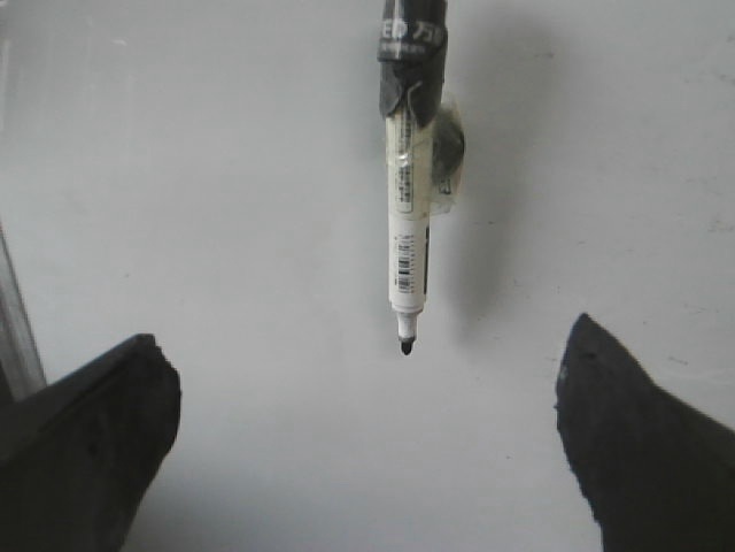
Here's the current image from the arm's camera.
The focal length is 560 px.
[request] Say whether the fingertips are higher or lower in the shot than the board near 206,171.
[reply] lower
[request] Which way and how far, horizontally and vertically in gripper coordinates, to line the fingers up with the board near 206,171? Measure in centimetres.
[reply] 6.4 centimetres left, 2.2 centimetres up
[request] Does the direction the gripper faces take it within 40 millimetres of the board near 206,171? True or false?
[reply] false
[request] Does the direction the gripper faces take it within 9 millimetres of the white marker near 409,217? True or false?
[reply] false
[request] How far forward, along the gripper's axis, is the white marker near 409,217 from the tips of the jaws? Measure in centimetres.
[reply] 9.2 centimetres
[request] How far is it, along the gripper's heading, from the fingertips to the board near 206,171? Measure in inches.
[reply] 5.2 inches
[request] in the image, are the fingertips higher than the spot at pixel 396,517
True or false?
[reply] true
